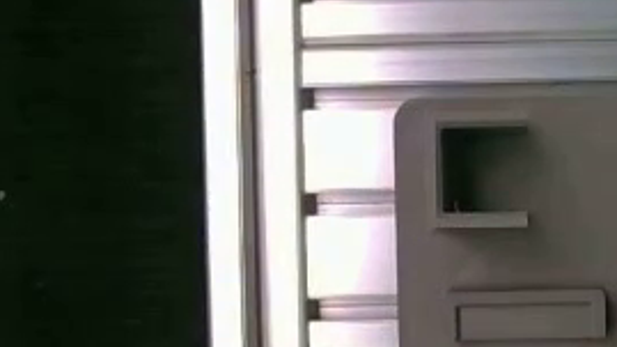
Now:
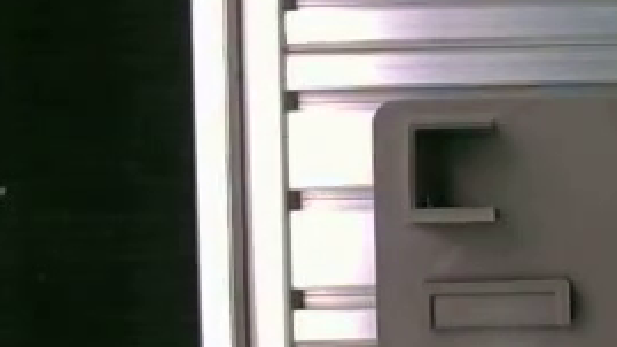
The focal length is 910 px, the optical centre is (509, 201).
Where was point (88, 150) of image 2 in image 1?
[88, 153]
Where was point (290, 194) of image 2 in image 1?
[305, 197]
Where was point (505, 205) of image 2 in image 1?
[537, 210]
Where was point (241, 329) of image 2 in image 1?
[254, 342]
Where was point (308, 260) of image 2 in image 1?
[323, 268]
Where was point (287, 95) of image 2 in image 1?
[303, 92]
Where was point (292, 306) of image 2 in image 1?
[307, 317]
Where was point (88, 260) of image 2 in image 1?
[88, 266]
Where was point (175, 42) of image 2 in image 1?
[177, 44]
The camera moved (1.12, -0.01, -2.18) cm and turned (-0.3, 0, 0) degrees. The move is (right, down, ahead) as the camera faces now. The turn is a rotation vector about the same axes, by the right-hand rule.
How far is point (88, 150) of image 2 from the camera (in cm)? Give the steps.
Match in image 1: (88, 153)
Lens distortion: small
Corrected for the turn = (88, 153) rotated by (0.3, 0, 0) degrees = (88, 148)
Shift in y = 148 − 150 = -2 px, too small to triangulate
Estimated depth ≈ 120.2 cm
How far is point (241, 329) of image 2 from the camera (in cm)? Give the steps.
Match in image 1: (254, 342)
Lens distortion: small
Corrected for the turn = (254, 342) rotated by (0.3, 0, 0) degrees = (254, 337)
Shift in x = 254 − 241 = 13 px
Pixels from centre = 254 − 509 = -255 px
Depth = (focal length × move right − pixels from centre × move ahead) ÷ shift = (910 × 1.12 − (-255) × (-2.18)) ÷ 13 = (1019.2 − 555.9) ÷ 13 = 463.3 ÷ 13 = 35.6 cm
